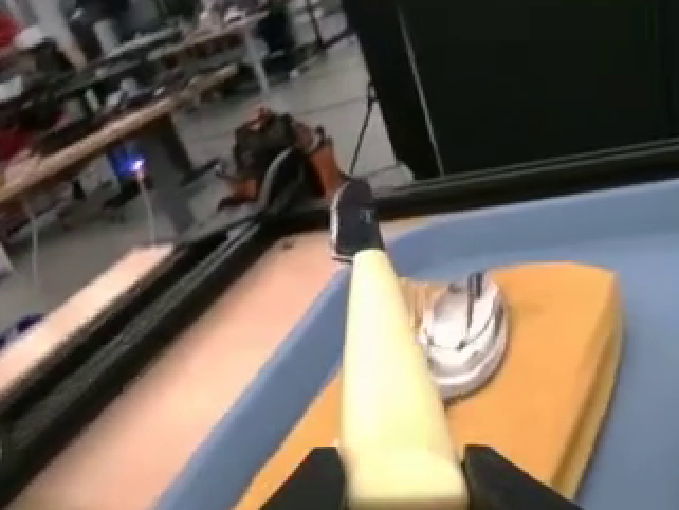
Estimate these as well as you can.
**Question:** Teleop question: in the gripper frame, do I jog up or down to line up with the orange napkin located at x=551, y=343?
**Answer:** Go down.

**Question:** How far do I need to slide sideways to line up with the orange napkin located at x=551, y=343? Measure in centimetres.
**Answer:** 7.6 centimetres right, approximately.

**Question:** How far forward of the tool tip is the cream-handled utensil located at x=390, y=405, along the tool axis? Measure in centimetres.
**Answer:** 1.0 centimetres from the fingertips.

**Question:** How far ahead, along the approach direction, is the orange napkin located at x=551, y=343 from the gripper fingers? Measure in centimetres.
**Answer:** I'd say 15.9 centimetres.

